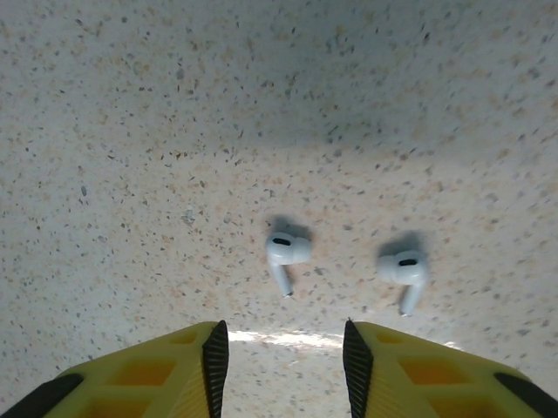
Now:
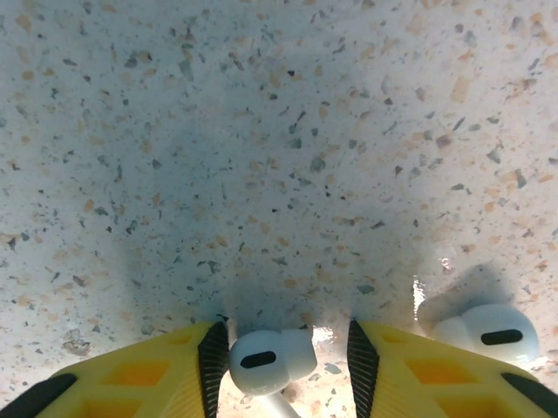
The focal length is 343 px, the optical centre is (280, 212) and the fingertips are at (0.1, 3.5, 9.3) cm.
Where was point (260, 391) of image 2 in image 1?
[275, 257]
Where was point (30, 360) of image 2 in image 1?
[162, 221]
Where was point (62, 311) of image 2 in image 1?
[188, 198]
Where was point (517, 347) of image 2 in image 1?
[414, 268]
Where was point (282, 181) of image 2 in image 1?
[318, 157]
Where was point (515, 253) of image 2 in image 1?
[433, 228]
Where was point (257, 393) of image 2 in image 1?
[275, 260]
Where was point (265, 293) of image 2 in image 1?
[293, 215]
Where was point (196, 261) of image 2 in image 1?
[264, 188]
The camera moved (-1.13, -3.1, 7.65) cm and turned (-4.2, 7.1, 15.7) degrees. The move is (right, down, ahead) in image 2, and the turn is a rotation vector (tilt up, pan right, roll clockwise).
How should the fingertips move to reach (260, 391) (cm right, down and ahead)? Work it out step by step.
Same point in image 1: (275, 257)
Lens distortion: small
With the camera's turn undone = (275, 257) rotated by (4.2, -7.1, -15.7) degrees = (242, 238)
Disparity in y = 238 - 391 = -153 px
Pixels from centre = 238 - 212 = 26 px
Depth = (focal length * move down - pixels from centre * move ahead) / disparity = (343 * (-3.1) - 26 * 7.65) / (-153) = (-1063.3 - 198.9) / (-153) = -1262.2 / (-153) = 8.2 cm
Right of the camera = (x - centre x) * depth / focal length = (260 - 280) * 8.2 / 343 = -0.5 cm
Down from the camera = (y - centre y) * depth / focal length = (391 - 212) * 8.2 / 343 = 4.3 cm
From the fingertips = (right, down, depth) - fingertips = (-0.5, 4.3, 8.2) - (0.1, 3.5, 9.3) = (-0.6, 0.8, -1.1) cm
Would the fingertips close on that exact spot? yes
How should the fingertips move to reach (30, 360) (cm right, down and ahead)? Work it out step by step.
Same point in image 1: (162, 221)
Lens distortion: small
With the camera's turn undone = (162, 221) rotated by (4.2, -7.1, -15.7) degrees = (117, 235)
Disparity in y = 235 - 360 = -125 px
Pixels from centre = 235 - 212 = 23 px
Depth = (focal length * move down - pixels from centre * move ahead) / disparity = (343 * (-3.1) - 23 * 7.65) / (-125) = (-1063.3 - 175.95) / (-125) = -1239.25 / (-125) = 9.9 cm
Right of the camera = (x - centre x) * depth / focal length = (30 - 280) * 9.9 / 343 = -7.2 cm
Down from the camera = (y - centre y) * depth / focal length = (360 - 212) * 9.9 / 343 = 4.3 cm
From the fingertips = (right, down, depth) - fingertips = (-7.2, 4.3, 9.9) - (0.1, 3.5, 9.3) = (-7.3, 0.8, 0.6) cm
Would the fingertips close on that exact spot? no
